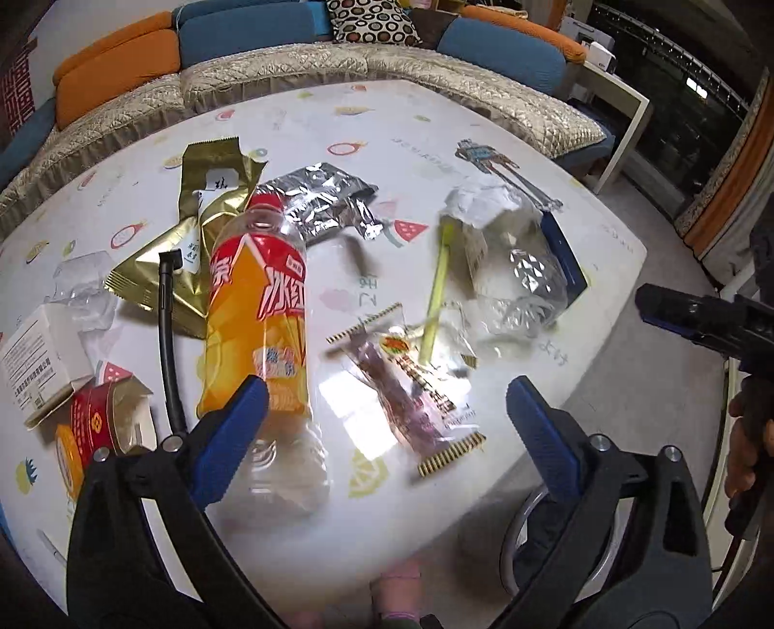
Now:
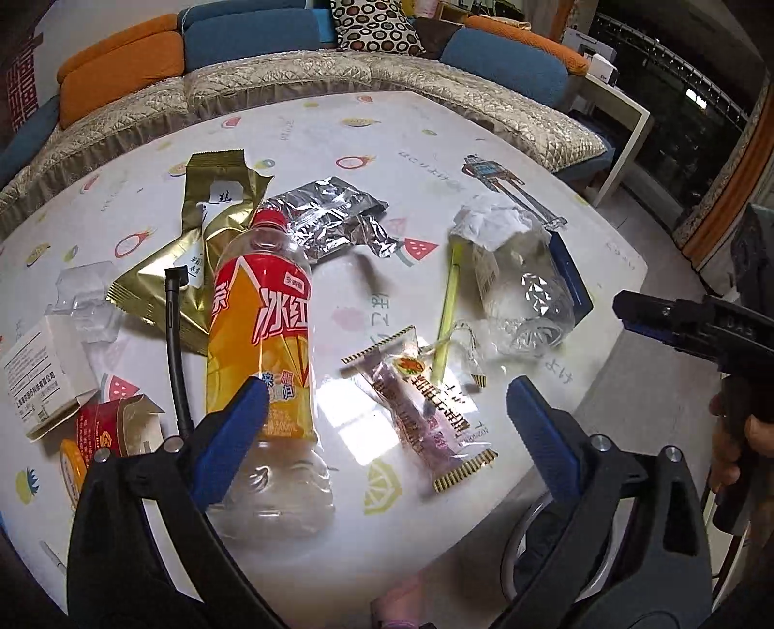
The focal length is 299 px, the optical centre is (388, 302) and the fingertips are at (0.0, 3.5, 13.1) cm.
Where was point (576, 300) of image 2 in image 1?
[569, 279]
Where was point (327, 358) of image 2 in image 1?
[316, 338]
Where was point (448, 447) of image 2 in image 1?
[435, 429]
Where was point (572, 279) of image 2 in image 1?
[565, 259]
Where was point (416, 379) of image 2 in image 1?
[400, 358]
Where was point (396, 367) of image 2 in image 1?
[381, 346]
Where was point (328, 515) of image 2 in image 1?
[322, 493]
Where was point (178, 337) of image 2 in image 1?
[170, 321]
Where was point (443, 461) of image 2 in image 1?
[429, 443]
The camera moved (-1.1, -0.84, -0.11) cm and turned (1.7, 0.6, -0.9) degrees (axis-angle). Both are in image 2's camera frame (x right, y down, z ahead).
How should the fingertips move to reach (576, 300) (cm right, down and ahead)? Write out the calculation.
Same point in image 1: (569, 279)
Lens distortion: too large to triangulate
Depth by eye ~ 20.1 cm
Right of the camera ~ 14.7 cm
Down from the camera ~ -0.1 cm
From the fingertips = (right, down, depth) - fingertips = (14.7, -0.1, 20.1) - (0.0, 3.5, 13.1) = (14.7, -3.6, 7.0) cm
Would the fingertips close on that exact spot? no
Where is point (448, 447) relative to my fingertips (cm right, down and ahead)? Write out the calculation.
Same point in image 1: (435, 429)
Lens distortion: too large to triangulate
Depth by eye ~ 15.1 cm
Right of the camera ~ 3.4 cm
Down from the camera ~ 8.1 cm
From the fingertips = (right, down, depth) - fingertips = (3.4, 8.1, 15.1) - (0.0, 3.5, 13.1) = (3.4, 4.6, 2.0) cm
Would the fingertips close on that exact spot? no
